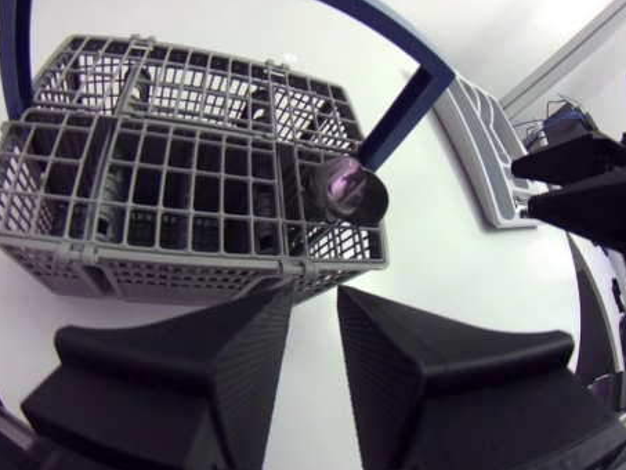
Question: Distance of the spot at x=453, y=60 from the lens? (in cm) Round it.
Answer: 87

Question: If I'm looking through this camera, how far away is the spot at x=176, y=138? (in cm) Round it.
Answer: 14

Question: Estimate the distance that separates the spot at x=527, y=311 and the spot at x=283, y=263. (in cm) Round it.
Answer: 50

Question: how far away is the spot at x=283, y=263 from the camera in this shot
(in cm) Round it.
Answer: 14

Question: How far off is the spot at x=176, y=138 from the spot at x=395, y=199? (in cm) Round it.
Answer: 30

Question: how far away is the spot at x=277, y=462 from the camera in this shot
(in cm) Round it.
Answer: 20

